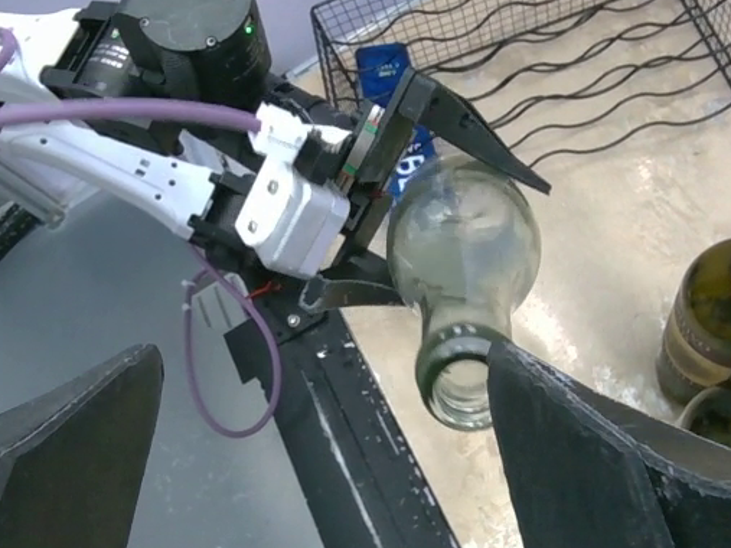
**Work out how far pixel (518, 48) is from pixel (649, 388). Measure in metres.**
The distance is about 0.408 metres.

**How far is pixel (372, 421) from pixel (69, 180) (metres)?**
Looks like 0.537 metres.

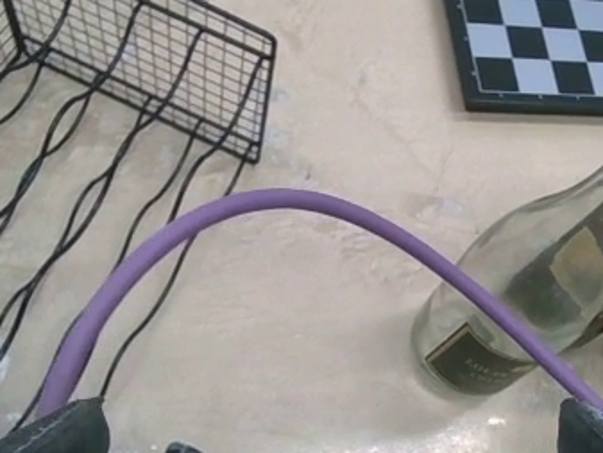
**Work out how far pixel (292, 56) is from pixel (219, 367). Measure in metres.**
The distance is about 0.271 metres.

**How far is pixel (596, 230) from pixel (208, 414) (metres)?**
Looks like 0.280 metres.

